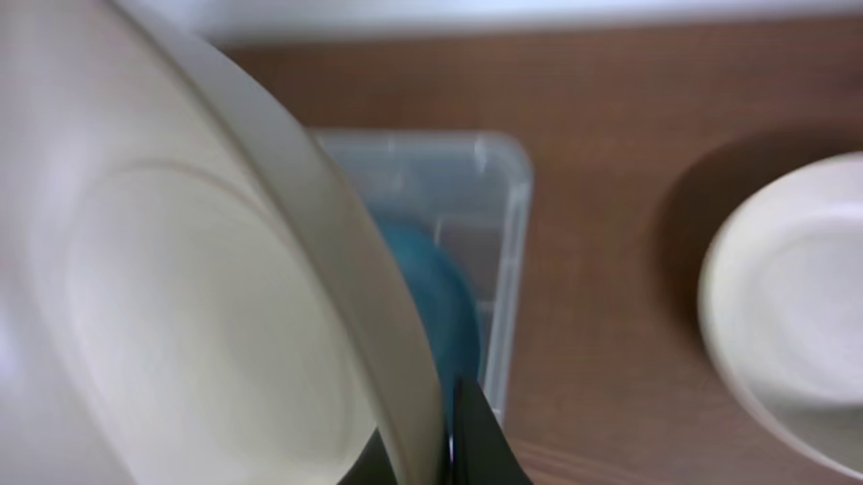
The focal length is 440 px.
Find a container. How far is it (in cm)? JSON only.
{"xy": [445, 181], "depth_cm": 30.7}
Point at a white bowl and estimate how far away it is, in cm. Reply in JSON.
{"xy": [780, 310], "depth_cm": 31.6}
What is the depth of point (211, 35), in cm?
53.3
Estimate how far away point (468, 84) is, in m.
0.428
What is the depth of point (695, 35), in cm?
38.0
